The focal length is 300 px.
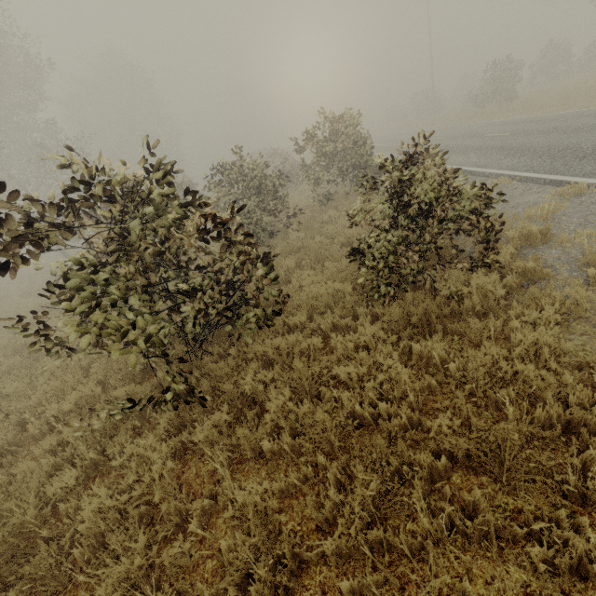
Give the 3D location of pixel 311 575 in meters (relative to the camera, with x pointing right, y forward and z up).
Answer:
(0.12, 2.58, -2.41)

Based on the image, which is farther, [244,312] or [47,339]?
[244,312]

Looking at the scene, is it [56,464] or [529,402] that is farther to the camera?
[56,464]

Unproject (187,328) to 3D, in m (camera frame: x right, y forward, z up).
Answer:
(-1.60, 4.32, -0.44)

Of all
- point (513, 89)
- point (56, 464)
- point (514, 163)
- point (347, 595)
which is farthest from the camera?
point (513, 89)

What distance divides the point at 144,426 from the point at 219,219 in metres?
3.55

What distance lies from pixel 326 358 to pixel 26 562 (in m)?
4.17

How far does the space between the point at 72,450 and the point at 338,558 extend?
13.4 ft

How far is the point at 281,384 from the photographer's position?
14.4 ft

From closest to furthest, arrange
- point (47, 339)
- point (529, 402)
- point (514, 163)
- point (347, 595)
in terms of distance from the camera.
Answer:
1. point (347, 595)
2. point (529, 402)
3. point (47, 339)
4. point (514, 163)

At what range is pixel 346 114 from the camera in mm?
11242

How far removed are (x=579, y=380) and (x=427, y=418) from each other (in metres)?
1.64

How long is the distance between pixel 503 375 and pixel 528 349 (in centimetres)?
43

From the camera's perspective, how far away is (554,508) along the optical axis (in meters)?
2.46

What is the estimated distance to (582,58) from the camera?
1019 inches

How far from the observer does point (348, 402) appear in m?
3.58

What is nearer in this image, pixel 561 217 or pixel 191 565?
pixel 191 565

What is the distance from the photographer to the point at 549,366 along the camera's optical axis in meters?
3.21

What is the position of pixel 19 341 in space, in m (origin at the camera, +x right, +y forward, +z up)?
(-8.78, 9.38, -1.36)

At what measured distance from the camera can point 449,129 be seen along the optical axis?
21.3m

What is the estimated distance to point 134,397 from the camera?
221 inches

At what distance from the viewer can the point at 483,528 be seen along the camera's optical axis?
2.30 meters

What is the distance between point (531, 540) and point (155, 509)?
3774 millimetres
